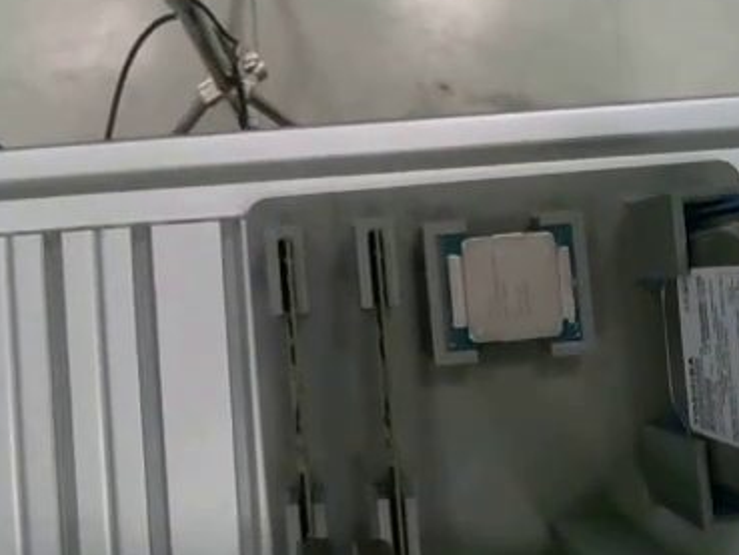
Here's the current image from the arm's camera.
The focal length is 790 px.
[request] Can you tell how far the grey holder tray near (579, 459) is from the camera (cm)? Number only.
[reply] 34
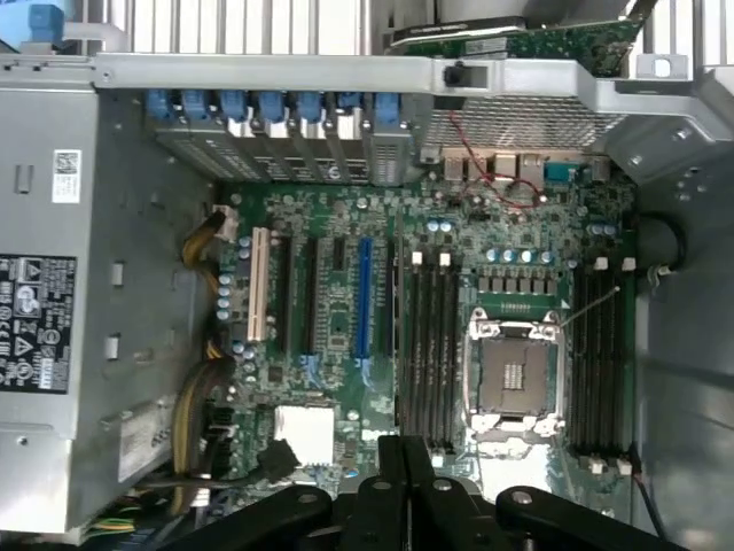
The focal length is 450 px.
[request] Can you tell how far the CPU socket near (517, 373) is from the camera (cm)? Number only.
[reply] 34
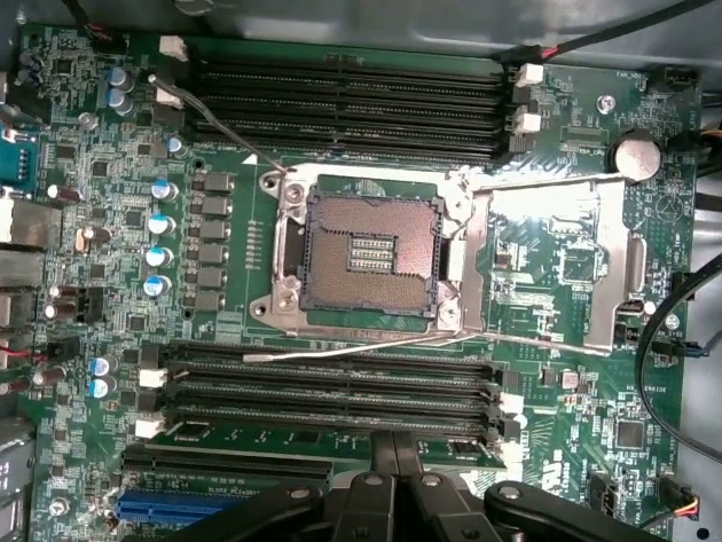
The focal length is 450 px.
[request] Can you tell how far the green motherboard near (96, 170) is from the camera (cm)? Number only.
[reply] 20
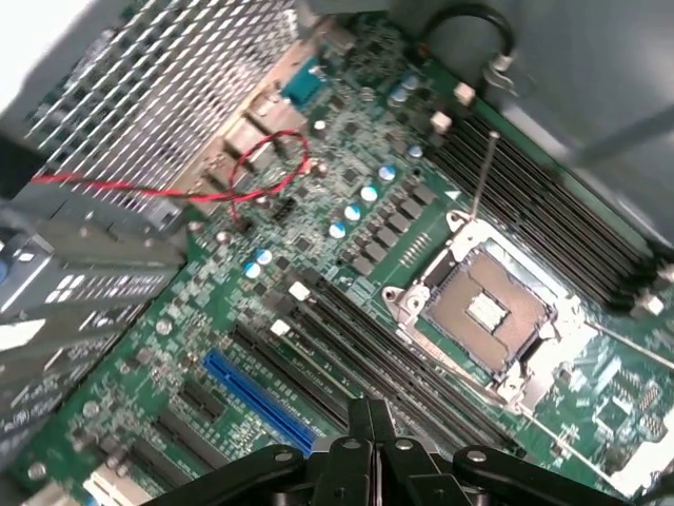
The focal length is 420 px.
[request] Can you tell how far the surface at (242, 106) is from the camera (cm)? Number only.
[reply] 20
